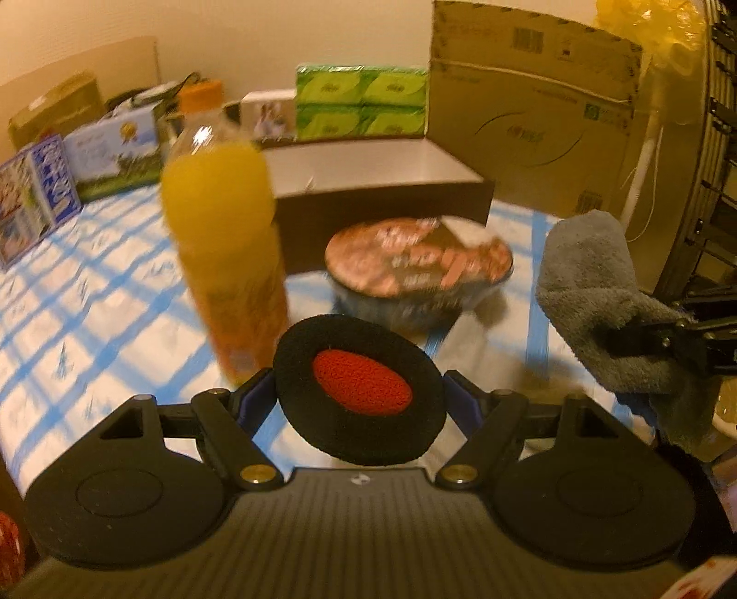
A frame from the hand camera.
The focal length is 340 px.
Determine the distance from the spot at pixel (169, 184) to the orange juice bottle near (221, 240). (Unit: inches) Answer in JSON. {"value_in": 2.2}
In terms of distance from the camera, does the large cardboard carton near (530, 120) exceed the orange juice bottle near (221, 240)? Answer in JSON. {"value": true}
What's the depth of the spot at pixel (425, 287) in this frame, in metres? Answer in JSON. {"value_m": 0.315}
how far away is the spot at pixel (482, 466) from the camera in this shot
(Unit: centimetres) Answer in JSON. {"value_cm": 6.5}
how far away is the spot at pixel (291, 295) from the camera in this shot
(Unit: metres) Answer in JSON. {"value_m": 0.430}
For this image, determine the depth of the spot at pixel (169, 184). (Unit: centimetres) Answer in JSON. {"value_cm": 20.0}
